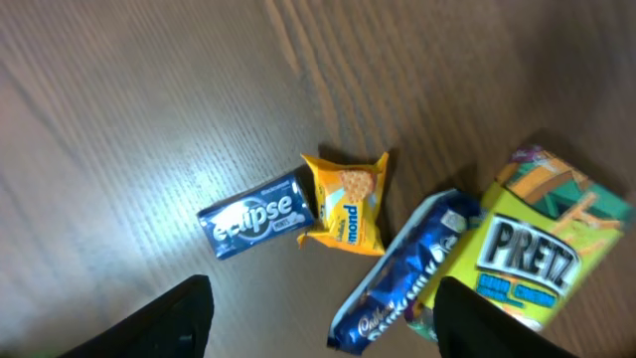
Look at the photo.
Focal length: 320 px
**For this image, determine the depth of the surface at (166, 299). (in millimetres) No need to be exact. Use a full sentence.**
From the lens, the surface at (166, 299) is about 75 mm away.

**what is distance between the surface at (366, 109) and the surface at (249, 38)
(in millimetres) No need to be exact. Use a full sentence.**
The real-world distance between the surface at (366, 109) and the surface at (249, 38) is approximately 98 mm.

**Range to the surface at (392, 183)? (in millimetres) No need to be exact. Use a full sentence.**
Seen from the camera, the surface at (392, 183) lies at a depth of 239 mm.

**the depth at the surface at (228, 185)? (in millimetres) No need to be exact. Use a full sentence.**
The surface at (228, 185) has a depth from the camera of 246 mm.

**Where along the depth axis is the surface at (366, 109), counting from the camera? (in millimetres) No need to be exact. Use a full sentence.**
The surface at (366, 109) has a depth from the camera of 234 mm.

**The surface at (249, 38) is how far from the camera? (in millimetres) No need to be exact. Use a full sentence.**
The surface at (249, 38) lies at roughly 232 mm from the camera.

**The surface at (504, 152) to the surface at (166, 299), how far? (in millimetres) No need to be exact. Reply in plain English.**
Straight-line distance, the surface at (504, 152) to the surface at (166, 299): 236 mm.

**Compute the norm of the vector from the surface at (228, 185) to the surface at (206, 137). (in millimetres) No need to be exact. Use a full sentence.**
The 3D distance between the surface at (228, 185) and the surface at (206, 137) comes to 39 mm.

